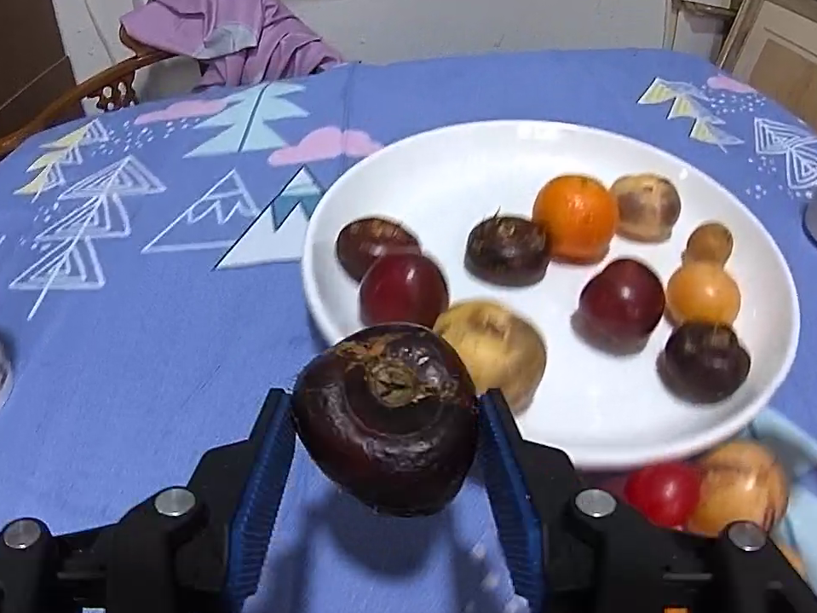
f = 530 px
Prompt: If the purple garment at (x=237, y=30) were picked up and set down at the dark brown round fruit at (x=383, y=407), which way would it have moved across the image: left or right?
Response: right

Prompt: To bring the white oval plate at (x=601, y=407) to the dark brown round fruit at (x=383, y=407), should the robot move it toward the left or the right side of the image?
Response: left

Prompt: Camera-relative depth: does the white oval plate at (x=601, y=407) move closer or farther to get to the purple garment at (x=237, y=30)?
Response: farther

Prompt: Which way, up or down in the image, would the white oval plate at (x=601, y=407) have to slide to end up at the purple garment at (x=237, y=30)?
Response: up

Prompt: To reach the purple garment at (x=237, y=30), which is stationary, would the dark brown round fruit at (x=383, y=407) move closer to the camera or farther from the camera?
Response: farther

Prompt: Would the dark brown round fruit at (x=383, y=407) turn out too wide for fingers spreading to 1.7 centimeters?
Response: yes

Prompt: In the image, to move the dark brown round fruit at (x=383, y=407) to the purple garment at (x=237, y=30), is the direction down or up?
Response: up

